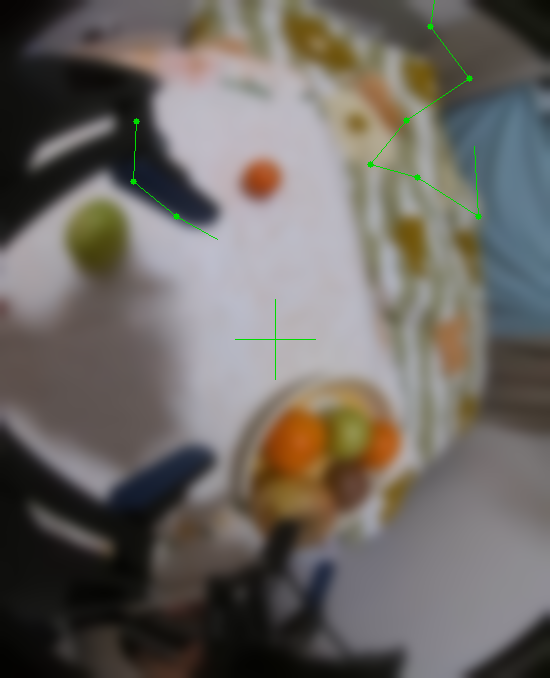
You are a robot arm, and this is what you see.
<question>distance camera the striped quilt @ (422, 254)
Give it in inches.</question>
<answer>about 24.8 inches</answer>
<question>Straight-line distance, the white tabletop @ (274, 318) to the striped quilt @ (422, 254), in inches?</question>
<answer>about 22.9 inches</answer>
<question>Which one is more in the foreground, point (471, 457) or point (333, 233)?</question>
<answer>point (333, 233)</answer>
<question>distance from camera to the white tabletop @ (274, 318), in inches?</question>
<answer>about 9.5 inches</answer>
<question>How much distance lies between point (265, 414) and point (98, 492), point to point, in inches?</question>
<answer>about 7.3 inches</answer>
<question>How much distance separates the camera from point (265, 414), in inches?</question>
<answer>about 9.4 inches</answer>
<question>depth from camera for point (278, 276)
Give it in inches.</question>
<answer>about 9.5 inches</answer>
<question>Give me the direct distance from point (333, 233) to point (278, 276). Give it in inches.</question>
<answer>about 3.5 inches</answer>
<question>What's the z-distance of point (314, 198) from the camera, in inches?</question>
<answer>about 10.3 inches</answer>
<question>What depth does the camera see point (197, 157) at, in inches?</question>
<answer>about 7.7 inches</answer>
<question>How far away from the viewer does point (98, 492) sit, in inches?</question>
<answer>about 6.1 inches</answer>
